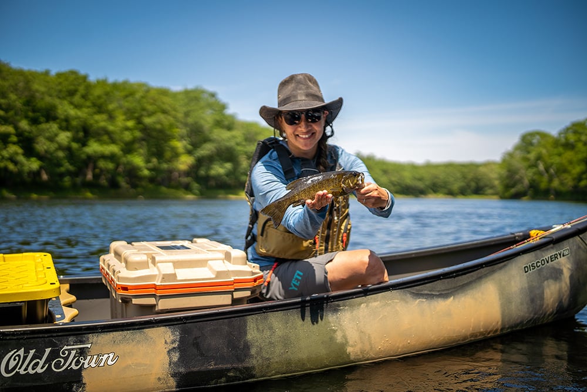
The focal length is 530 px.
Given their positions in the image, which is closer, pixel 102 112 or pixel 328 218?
pixel 328 218

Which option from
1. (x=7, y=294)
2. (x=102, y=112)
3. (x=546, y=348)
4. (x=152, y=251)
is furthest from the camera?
(x=102, y=112)

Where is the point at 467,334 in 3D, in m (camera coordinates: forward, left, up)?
(5.23, -1.73, -1.38)

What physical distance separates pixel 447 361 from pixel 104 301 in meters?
3.64

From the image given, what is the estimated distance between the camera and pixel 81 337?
3768 millimetres

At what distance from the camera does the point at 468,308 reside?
512 cm

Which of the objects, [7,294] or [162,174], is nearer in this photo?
[7,294]

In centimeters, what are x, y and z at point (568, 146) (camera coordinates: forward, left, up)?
(7481, -3918, 711)

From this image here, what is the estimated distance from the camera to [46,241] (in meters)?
16.2

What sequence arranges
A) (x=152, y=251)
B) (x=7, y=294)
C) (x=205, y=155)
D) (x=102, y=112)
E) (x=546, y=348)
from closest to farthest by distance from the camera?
1. (x=7, y=294)
2. (x=152, y=251)
3. (x=546, y=348)
4. (x=102, y=112)
5. (x=205, y=155)

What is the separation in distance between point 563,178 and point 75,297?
75.1m

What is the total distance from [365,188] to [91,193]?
4564cm

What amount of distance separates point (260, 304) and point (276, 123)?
1.59 meters

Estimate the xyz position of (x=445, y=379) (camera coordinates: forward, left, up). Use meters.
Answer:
(4.73, -1.37, -1.65)

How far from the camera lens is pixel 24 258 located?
4.84 meters

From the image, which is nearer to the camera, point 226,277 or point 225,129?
point 226,277

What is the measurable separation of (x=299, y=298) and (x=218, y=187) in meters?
60.5

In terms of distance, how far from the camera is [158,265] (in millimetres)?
4039

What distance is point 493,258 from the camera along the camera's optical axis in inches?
205

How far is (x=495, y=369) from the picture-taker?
16.4ft

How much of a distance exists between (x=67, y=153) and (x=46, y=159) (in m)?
1.99

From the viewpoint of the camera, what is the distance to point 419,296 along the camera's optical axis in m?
4.86

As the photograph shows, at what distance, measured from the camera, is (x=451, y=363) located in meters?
5.06
